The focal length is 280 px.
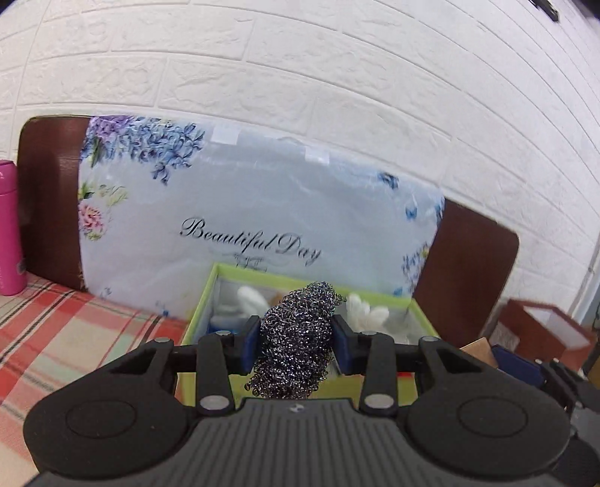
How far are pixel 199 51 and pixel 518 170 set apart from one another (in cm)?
53.1

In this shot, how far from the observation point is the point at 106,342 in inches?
10.45

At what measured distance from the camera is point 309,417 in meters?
0.055

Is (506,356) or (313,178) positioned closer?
(506,356)

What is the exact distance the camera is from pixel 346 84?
29.8 cm

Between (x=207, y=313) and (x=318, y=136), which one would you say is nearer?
(x=207, y=313)

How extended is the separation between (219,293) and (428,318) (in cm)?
32.7

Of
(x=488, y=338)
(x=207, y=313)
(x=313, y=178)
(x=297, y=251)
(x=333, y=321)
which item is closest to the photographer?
(x=333, y=321)

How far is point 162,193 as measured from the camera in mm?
300

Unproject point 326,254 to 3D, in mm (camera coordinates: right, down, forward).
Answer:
(38, 1, 350)

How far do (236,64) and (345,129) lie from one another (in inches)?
6.30

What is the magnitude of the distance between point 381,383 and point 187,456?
2.06 inches

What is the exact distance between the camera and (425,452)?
41 millimetres

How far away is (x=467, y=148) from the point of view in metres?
0.340

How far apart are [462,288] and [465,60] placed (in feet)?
1.206

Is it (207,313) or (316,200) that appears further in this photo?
(316,200)

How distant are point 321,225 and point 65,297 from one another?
1.264ft

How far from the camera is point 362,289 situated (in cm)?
37.4

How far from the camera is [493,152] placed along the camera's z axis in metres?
0.344

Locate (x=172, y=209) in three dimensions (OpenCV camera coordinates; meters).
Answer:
(-0.148, -0.052, 0.309)

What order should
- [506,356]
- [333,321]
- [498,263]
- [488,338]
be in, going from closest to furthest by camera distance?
[333,321]
[506,356]
[498,263]
[488,338]

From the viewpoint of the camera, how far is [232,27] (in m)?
0.255

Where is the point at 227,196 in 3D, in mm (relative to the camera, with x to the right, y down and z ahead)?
(-78, -66, 311)
